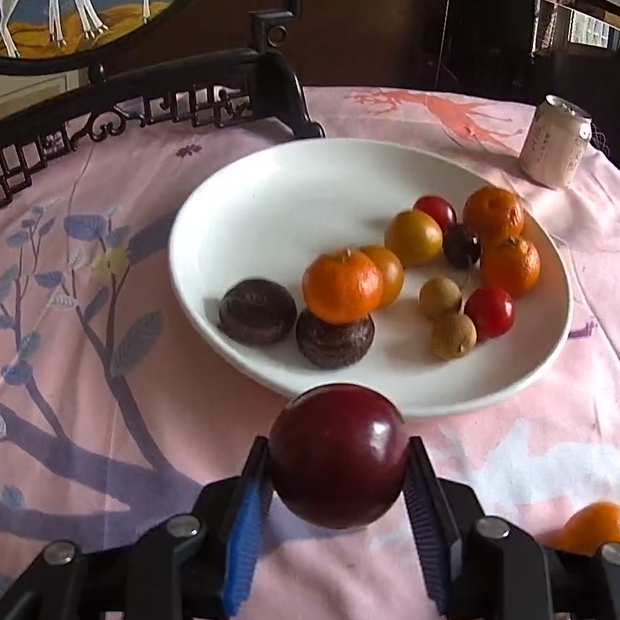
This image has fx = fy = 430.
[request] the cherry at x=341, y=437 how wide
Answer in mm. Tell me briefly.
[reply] Best guess: 35 millimetres.
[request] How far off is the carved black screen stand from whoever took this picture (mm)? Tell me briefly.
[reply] It's about 315 millimetres away.
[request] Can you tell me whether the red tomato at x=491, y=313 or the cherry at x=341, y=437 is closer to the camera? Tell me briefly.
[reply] the cherry
